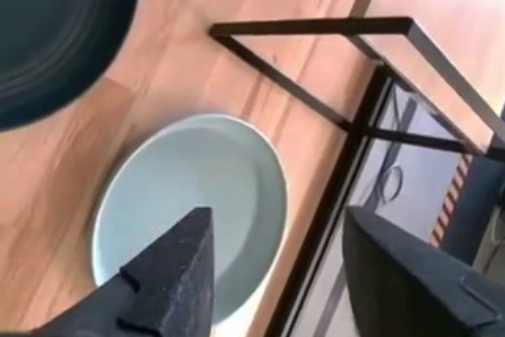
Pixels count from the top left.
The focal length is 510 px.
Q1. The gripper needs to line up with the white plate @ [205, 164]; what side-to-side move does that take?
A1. left 38 mm

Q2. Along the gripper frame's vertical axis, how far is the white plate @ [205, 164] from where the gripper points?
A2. down 112 mm

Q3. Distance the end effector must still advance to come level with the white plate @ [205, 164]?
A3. approximately 295 mm

